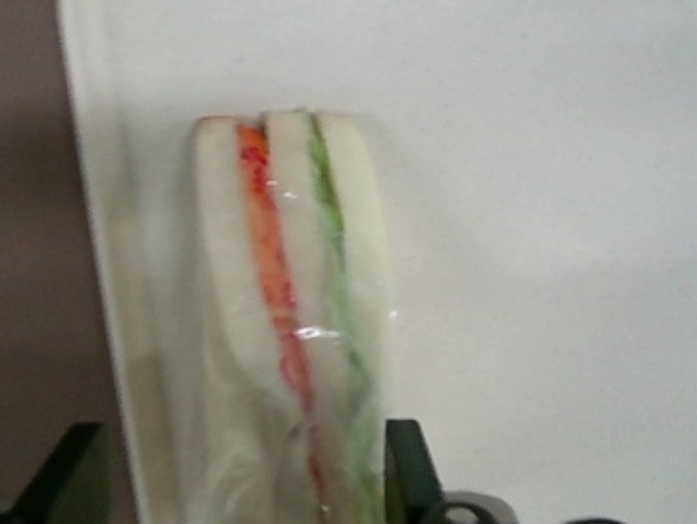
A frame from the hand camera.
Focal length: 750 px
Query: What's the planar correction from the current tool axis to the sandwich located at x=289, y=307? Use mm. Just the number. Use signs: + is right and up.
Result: [-3, 22]
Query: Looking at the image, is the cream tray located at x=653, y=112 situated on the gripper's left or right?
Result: right
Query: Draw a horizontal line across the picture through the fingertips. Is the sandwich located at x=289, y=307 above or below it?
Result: above
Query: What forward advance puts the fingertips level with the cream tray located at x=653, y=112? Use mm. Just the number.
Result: 97
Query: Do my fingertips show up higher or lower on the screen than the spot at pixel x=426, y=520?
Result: higher
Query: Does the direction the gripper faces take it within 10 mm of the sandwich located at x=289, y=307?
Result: no
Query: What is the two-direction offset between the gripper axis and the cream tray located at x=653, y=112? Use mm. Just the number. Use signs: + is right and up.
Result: [114, 66]
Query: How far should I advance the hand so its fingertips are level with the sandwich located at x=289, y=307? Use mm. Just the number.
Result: 26
